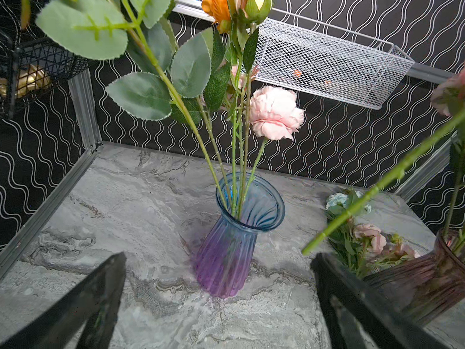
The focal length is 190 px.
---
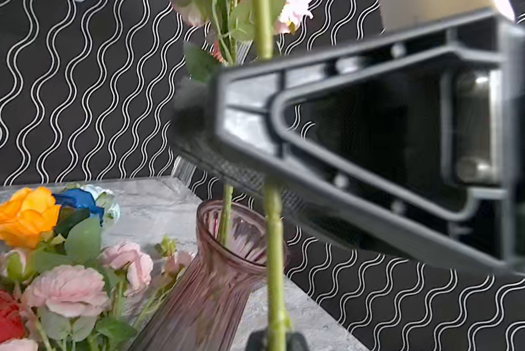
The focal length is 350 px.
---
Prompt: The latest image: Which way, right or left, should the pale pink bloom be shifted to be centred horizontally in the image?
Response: right

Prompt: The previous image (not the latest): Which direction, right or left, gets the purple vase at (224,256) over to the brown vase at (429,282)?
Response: right

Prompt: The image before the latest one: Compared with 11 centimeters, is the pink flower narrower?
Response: yes

